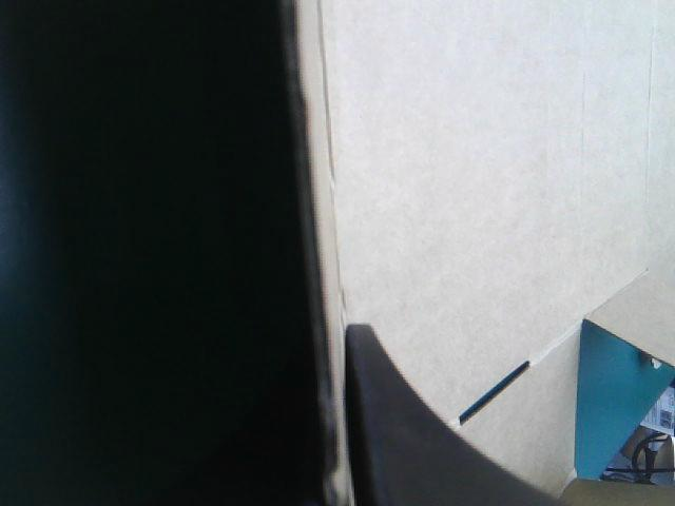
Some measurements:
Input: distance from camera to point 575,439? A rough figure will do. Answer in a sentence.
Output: It's 310 mm away.
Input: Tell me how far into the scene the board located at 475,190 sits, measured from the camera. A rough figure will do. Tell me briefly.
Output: Somewhere near 206 mm.
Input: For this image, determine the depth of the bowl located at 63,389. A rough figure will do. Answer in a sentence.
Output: I can't spot any bowl.
